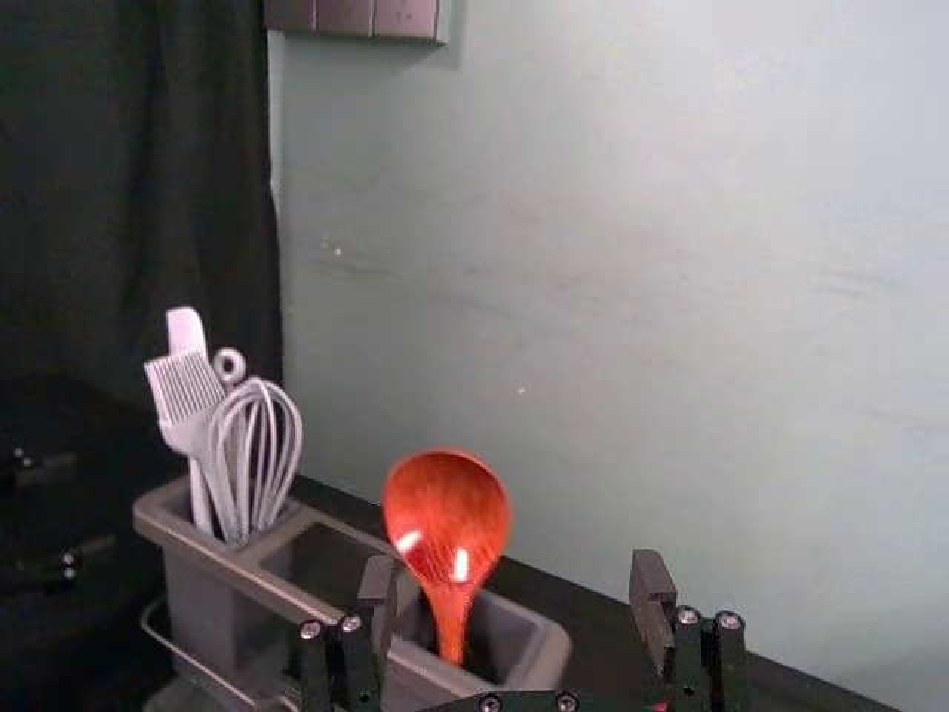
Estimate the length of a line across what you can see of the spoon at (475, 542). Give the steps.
Physical size ≈ 5.2 cm
Edges: (410, 571), (511, 527)
Size in pixels = √((511 − 410)² + (571 − 527)²) = 110 px
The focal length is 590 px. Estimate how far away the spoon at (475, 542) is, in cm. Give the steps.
Distance = focal length × physical size / size in pixels = 590 × 5.2 / 110 = 27.9 cm
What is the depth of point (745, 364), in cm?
70.1
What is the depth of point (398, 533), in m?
0.277
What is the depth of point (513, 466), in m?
0.874
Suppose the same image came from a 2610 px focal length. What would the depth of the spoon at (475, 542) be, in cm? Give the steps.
Distance = focal length × physical size / size in pixels = 2610 × 5.2 / 110 = 123.4 cm
